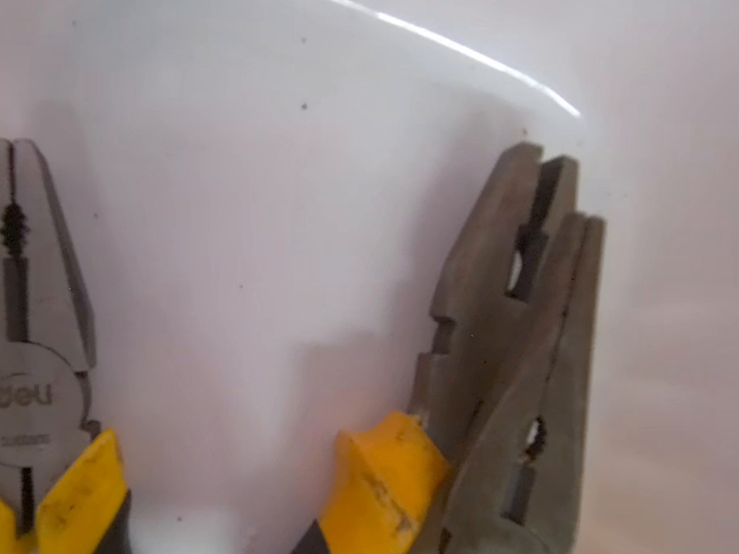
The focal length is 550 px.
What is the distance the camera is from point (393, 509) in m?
0.107

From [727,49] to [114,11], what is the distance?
135 mm

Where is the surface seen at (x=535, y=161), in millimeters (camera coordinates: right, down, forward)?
(31, -21, 123)

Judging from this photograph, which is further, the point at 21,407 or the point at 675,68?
the point at 675,68

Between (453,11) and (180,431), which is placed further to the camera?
(453,11)

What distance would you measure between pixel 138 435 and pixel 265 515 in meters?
0.032

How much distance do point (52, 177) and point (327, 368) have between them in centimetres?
6.7

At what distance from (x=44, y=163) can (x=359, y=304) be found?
6.8 centimetres

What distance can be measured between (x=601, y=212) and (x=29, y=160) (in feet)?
0.401

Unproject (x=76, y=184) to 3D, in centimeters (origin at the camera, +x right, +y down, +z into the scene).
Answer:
(-5.8, -1.8, 10.3)

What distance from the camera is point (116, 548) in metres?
0.089

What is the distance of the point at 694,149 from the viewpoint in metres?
0.150

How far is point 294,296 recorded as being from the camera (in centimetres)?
11.7

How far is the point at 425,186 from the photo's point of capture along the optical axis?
0.417 feet

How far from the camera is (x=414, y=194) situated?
12.6 centimetres

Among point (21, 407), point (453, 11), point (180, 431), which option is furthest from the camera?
point (453, 11)

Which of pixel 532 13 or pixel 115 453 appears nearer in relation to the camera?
pixel 115 453

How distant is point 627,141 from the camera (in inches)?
5.68

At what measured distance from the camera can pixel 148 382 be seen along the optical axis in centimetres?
10.7

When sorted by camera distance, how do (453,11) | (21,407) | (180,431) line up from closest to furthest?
(21,407)
(180,431)
(453,11)

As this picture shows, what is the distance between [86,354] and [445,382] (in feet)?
0.227

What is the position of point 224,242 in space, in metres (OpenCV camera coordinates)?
(-0.031, -0.006, 0.112)

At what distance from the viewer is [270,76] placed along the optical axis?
11.6 centimetres
